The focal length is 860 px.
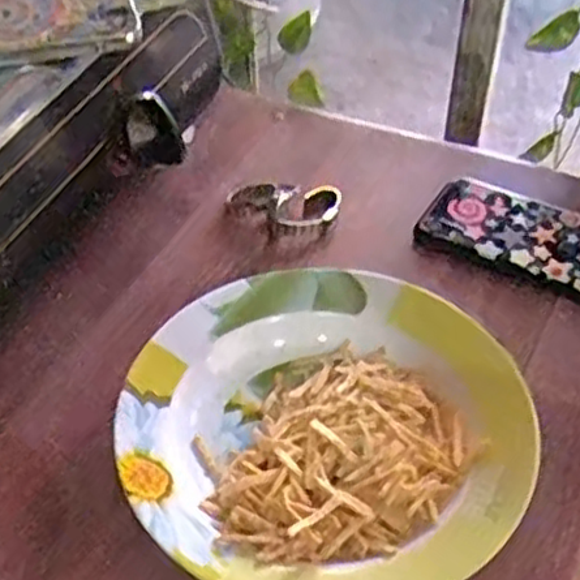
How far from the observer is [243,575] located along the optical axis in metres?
0.41

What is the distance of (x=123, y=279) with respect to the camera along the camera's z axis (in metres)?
0.55

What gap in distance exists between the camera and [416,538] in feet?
1.43

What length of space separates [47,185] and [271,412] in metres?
0.19

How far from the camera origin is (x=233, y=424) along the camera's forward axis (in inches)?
19.72

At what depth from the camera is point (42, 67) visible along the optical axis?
473 mm

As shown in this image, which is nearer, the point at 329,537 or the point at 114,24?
the point at 329,537

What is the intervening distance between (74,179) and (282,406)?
188 millimetres

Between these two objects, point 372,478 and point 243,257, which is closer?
point 372,478

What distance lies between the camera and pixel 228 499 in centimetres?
44.4

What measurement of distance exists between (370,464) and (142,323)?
187mm

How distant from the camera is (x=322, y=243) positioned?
2.037 feet

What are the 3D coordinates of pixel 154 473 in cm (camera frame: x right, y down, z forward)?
(-7.2, 9.8, 45.0)

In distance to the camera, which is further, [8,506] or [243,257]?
[243,257]

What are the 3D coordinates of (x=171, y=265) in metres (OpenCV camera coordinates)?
(-0.081, -0.017, 0.583)

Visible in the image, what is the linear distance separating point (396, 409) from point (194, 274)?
0.18 m

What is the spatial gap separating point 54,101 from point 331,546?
284mm

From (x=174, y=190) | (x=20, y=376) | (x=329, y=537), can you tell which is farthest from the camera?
(x=174, y=190)

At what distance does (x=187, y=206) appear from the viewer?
0.60m

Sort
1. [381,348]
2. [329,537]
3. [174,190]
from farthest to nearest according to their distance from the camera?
[174,190], [381,348], [329,537]

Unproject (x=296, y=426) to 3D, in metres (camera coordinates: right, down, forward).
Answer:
(0.003, 0.076, 0.474)

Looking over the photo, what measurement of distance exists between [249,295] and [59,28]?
19.2cm

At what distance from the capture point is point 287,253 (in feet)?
2.03
